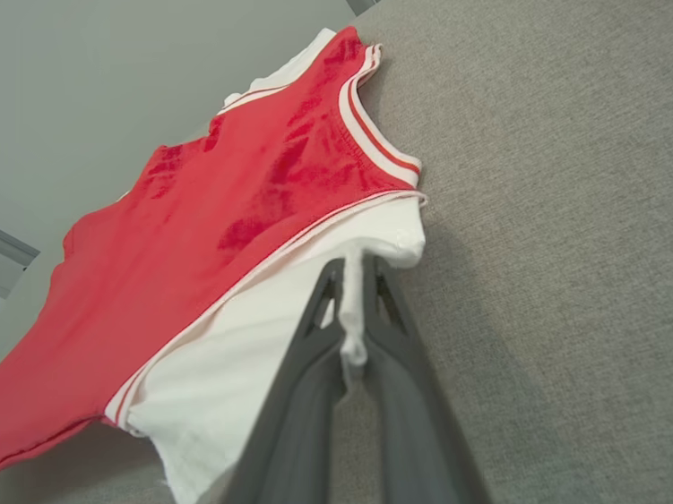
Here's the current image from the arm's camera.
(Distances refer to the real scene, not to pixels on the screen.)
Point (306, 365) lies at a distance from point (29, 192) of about 1124 millimeters.
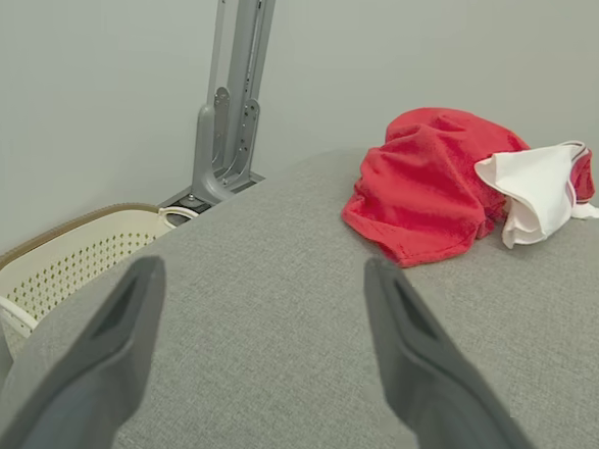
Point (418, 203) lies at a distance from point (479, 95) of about 498 millimeters.
